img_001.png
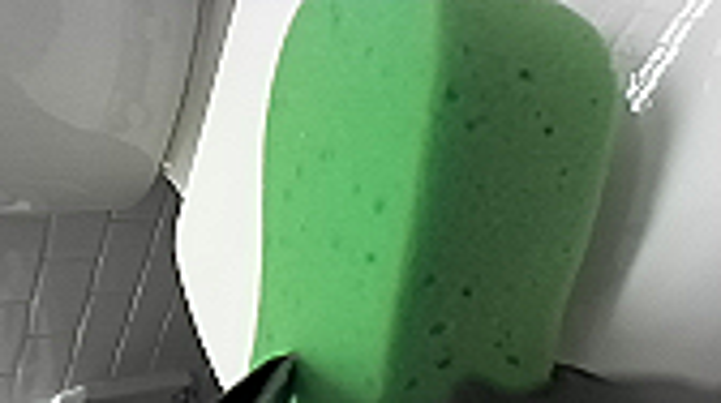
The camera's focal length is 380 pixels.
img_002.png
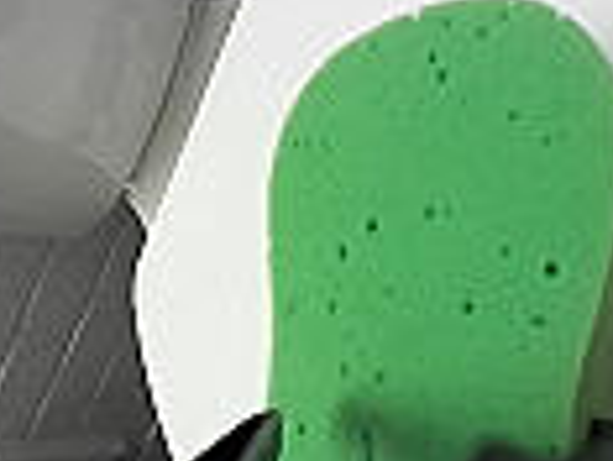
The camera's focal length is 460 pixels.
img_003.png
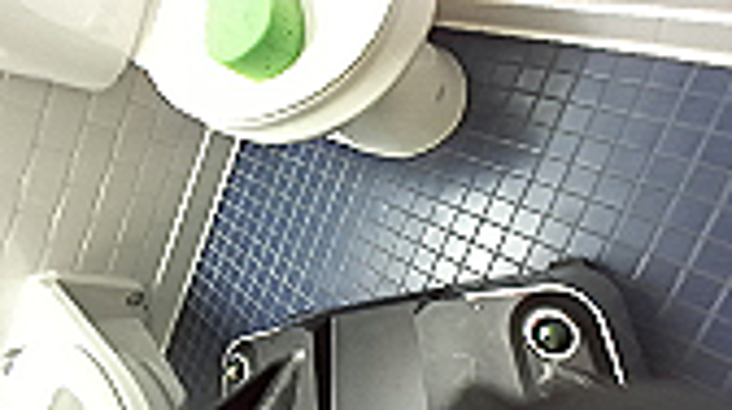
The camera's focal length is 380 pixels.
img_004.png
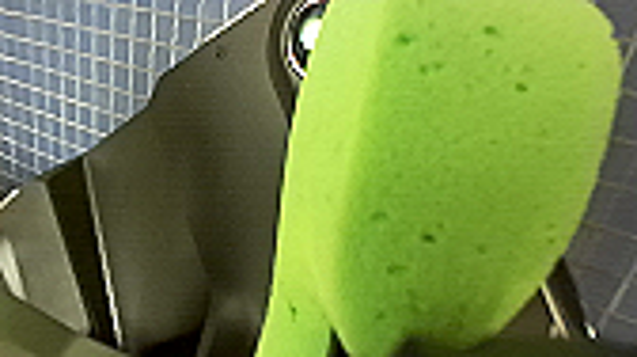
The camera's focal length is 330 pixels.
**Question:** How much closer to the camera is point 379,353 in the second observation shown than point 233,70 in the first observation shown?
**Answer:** 16.2 centimetres.

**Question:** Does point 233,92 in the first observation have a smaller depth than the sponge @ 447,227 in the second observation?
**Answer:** No.

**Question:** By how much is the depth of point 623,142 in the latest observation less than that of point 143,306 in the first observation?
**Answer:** 38.3 centimetres.

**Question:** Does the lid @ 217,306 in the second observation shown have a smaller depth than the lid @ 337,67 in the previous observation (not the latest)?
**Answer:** Yes.

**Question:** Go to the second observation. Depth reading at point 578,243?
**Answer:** 9.7 centimetres.

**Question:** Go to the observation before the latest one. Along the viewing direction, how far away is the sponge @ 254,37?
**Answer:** 42.0 centimetres.

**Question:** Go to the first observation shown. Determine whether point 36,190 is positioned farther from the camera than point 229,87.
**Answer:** Yes.

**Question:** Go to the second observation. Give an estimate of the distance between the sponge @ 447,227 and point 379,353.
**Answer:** 4.1 centimetres.

